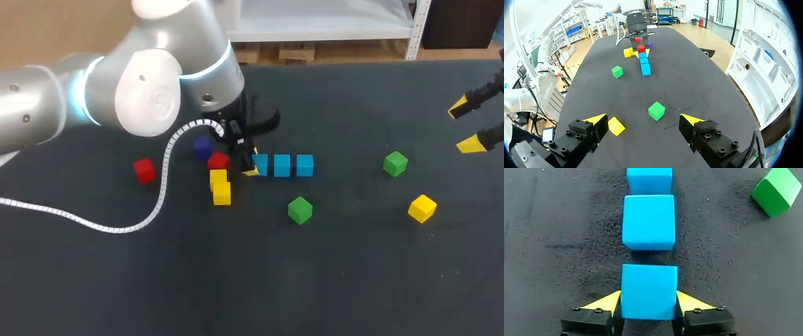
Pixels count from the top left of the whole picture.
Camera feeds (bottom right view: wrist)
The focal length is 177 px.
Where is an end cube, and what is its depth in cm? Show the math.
Position in the image: (649, 291)
Endpoints: (620, 291), (677, 293)
Span in pixels = √((677 - 620)² + (293 - 291)²) = 57 px
True span ≈ 3.0 cm
Depth = focal length · true span / span in pixels = 177 · 3.0 / 57 = 9.3 cm
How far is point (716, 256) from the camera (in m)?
0.122
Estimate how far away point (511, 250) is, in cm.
13.4
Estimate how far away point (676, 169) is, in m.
0.145
